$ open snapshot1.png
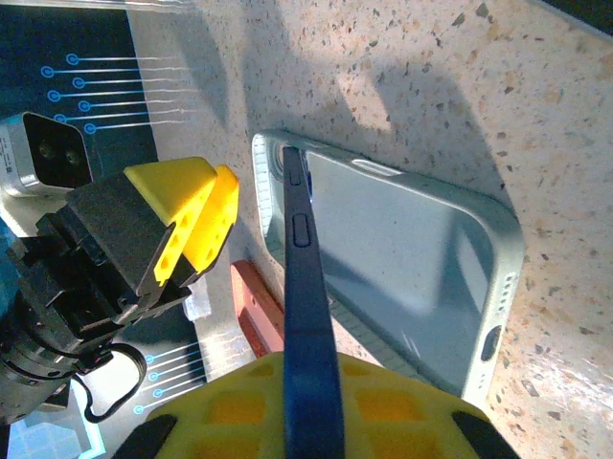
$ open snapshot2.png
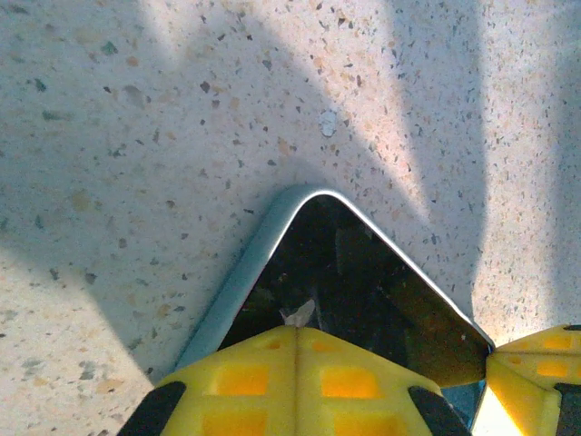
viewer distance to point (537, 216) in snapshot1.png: 0.09 m
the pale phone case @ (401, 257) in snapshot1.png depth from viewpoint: 0.13 m
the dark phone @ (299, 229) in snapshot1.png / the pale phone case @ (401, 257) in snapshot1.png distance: 0.05 m
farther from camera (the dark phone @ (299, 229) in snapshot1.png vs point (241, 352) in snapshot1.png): point (241, 352) in snapshot1.png
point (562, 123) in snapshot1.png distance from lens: 0.08 m
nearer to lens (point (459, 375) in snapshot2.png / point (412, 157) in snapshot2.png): point (412, 157) in snapshot2.png
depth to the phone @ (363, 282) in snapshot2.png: 0.12 m
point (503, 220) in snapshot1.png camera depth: 0.09 m
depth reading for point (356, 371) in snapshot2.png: 0.07 m
